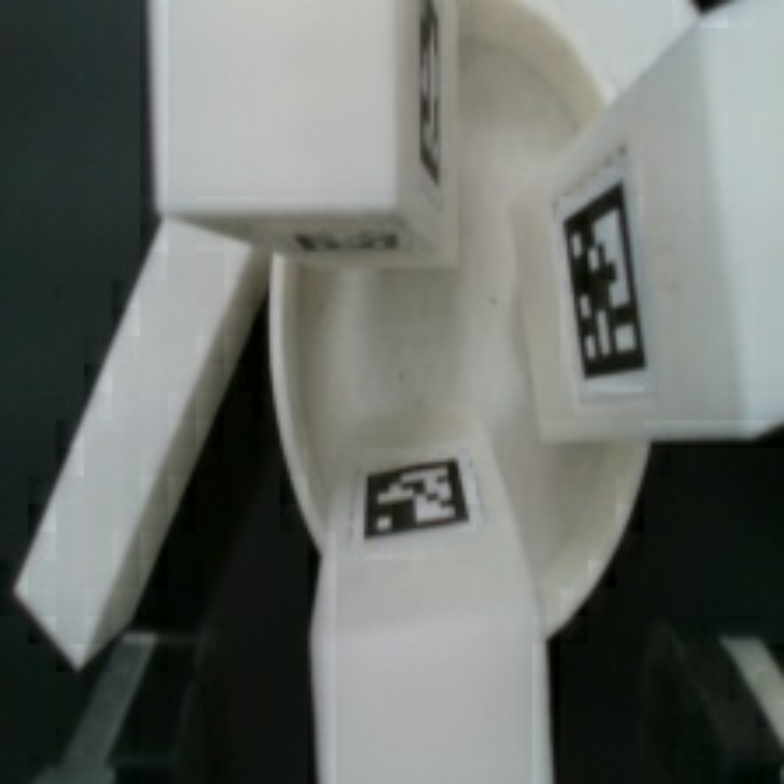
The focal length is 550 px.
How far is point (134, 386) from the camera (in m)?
0.143
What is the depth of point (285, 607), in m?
0.174
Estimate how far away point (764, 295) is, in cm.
8.1
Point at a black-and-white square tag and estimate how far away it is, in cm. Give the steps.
Pixel: (421, 495)
Edge pixels: (364, 506), (468, 489)
Size in the image = √((468 − 364)² + (506 − 489)²) = 105 px
Physical size ≈ 2.1 cm
Distance from the camera = focal length × physical size ÷ size in the image = 550 × 2.1 ÷ 105 = 11.0 cm
